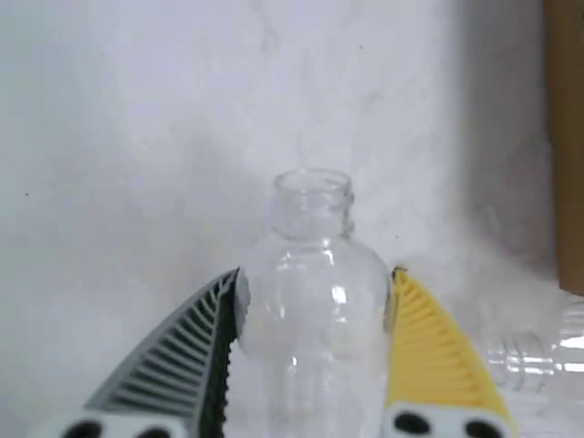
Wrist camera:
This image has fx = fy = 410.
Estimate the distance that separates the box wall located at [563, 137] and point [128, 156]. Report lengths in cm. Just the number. 17.4
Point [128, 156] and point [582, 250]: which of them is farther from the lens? point [128, 156]
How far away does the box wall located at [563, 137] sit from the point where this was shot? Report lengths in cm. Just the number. 15.4
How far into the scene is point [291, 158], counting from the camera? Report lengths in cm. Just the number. 17.3
